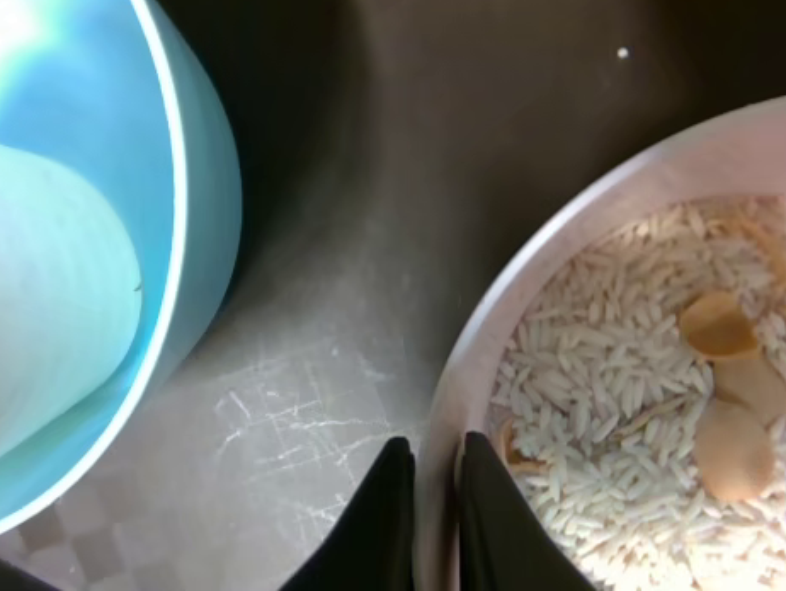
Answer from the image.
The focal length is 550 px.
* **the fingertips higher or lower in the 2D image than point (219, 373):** lower
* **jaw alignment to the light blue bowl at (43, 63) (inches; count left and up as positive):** (3.5, 2.5)
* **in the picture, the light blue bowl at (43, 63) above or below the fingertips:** above
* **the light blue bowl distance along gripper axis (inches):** 2.4
